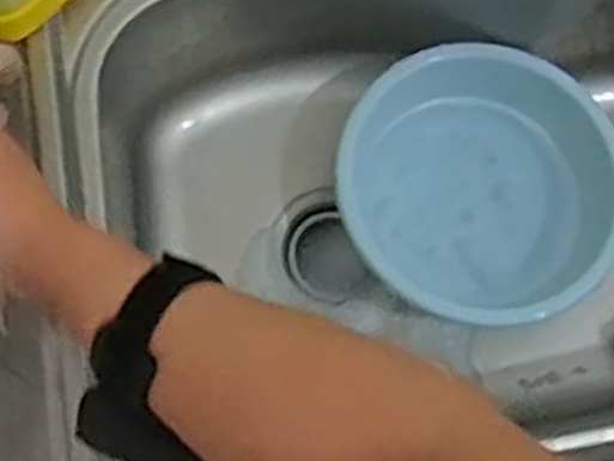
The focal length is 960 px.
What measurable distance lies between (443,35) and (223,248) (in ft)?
0.840

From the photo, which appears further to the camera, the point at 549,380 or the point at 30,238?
the point at 549,380

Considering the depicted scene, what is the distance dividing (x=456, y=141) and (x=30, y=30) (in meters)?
0.357

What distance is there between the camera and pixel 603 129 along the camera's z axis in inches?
29.55

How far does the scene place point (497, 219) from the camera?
2.568ft

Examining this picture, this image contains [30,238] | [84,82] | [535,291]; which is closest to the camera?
[30,238]

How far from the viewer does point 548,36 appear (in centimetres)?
77.4

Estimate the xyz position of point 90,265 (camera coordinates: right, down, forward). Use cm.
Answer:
(-10.1, 1.6, 44.9)

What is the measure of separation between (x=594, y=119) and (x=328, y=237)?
0.236m

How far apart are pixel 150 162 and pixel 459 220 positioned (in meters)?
0.256

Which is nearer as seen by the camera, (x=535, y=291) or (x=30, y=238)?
(x=30, y=238)

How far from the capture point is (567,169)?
2.527ft

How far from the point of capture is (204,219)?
0.776 m

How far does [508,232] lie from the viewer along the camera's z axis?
77.9 cm

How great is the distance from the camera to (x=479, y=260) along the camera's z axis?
778 mm

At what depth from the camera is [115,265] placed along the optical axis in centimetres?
45.1

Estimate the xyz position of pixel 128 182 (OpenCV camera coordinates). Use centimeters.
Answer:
(-13.6, -3.7, 72.8)

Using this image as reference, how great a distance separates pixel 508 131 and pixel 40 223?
1.480 ft

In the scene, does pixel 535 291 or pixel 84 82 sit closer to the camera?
pixel 84 82

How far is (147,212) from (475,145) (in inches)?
10.78

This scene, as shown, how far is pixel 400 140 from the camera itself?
79.0 centimetres

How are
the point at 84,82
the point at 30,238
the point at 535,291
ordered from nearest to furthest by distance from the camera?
the point at 30,238 → the point at 84,82 → the point at 535,291

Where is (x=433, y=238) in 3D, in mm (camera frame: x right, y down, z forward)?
(104, 6, 790)
